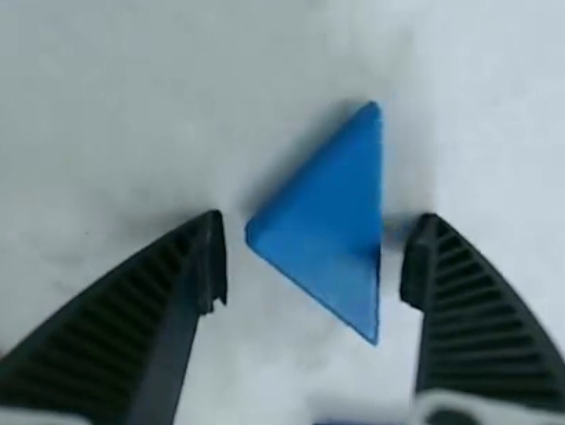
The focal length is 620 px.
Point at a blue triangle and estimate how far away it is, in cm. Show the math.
Location: (328, 220)
Edge pixels: (247, 224), (382, 224)
Span in the image = 382 - 247 = 135 px
Real span ~ 2.7 cm
Depth = focal length * real span / span in the image = 620 * 2.7 / 135 = 12.4 cm
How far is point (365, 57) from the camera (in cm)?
12.1
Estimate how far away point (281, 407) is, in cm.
14.8
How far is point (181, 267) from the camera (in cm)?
11.0
